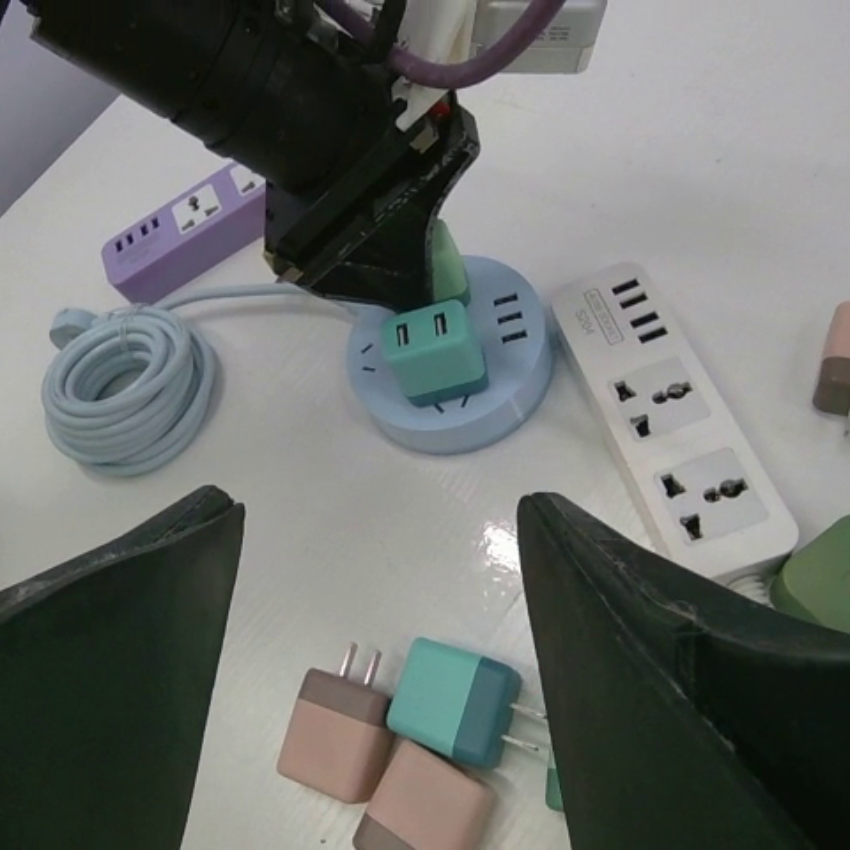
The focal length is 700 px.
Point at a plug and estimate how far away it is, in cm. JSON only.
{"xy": [335, 744], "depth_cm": 28.7}
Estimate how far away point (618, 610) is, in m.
0.087
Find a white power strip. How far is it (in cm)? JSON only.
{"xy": [709, 503], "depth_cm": 27.5}
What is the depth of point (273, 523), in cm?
37.7
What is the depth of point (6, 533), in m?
0.445
